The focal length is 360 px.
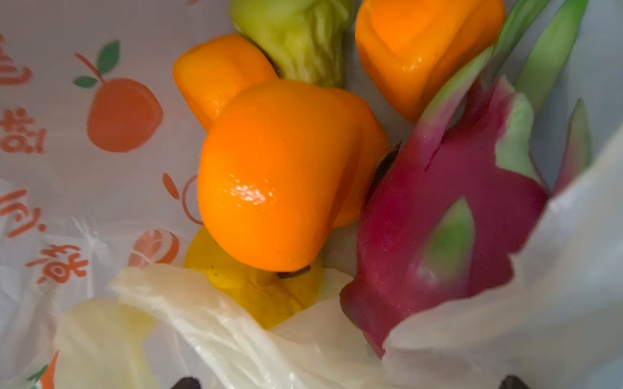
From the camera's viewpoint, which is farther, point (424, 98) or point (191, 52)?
point (191, 52)

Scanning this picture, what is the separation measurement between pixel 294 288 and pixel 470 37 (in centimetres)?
15.0

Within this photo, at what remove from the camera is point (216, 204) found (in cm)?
14.2

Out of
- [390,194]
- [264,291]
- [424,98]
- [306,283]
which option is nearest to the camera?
[390,194]

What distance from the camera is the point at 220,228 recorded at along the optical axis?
14.5 centimetres

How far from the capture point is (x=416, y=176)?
5.47 inches

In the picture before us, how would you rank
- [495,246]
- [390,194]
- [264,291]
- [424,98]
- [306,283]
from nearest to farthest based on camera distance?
[495,246] → [390,194] → [424,98] → [264,291] → [306,283]

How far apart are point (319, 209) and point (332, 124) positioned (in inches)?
1.31

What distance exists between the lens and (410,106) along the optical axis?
0.574 feet

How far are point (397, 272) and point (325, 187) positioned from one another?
0.139 feet

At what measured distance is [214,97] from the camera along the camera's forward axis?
21.1 centimetres

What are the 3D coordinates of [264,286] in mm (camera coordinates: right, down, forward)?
(-23, 44, 191)

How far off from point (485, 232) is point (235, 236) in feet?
0.306

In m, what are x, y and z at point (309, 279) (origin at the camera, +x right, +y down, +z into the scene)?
(0.000, 0.046, 0.212)

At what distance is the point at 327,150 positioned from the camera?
145mm

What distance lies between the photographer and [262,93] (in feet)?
0.484

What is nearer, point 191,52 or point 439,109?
point 439,109

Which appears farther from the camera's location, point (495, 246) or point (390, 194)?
point (390, 194)

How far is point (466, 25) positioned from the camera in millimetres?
151

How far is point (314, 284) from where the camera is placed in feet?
0.704

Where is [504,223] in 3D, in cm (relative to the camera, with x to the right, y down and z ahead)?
(6.8, 0.9, 12.1)

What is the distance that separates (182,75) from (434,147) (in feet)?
0.510

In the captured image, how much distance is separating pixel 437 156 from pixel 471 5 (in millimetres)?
66
